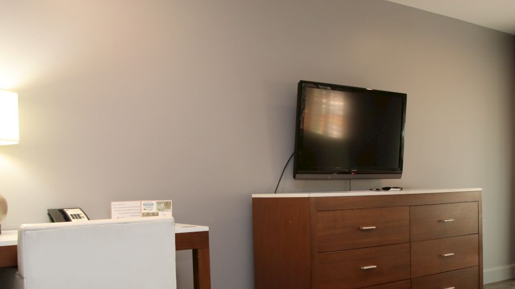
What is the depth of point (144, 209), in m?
2.787
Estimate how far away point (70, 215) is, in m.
2.568
